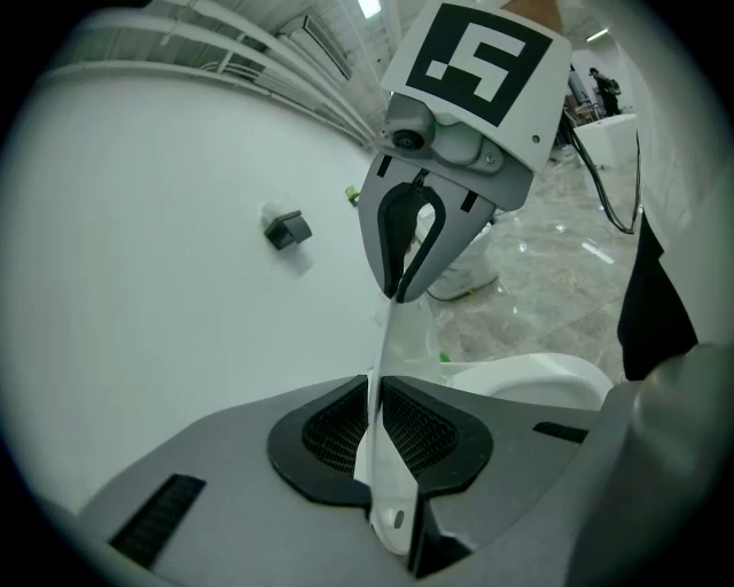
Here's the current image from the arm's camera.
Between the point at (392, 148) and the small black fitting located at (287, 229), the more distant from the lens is the small black fitting located at (287, 229).
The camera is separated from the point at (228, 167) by 21.9 in.
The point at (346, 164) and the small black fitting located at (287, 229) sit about 81.9 in from each other.
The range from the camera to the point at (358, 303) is 39.8 in.
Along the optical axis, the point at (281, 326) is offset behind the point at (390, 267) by 16.3 in.
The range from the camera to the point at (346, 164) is 81.7 in.
